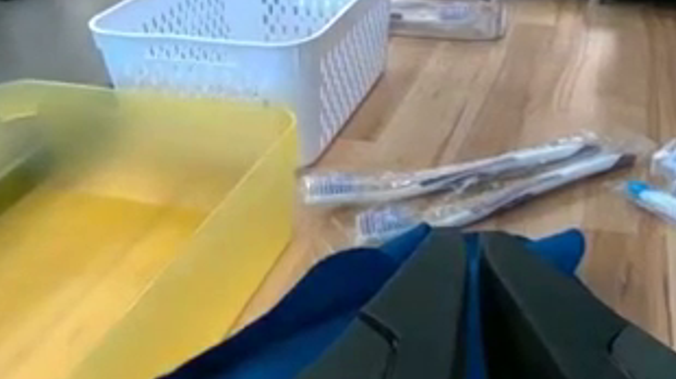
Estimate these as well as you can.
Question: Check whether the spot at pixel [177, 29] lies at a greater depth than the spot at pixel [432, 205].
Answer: Yep.

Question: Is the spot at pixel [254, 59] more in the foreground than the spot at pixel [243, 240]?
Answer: Nope.

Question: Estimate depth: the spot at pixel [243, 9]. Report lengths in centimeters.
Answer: 61.0

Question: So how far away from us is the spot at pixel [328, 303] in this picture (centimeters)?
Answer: 28.3

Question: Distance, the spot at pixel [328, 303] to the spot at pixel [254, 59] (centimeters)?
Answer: 17.9

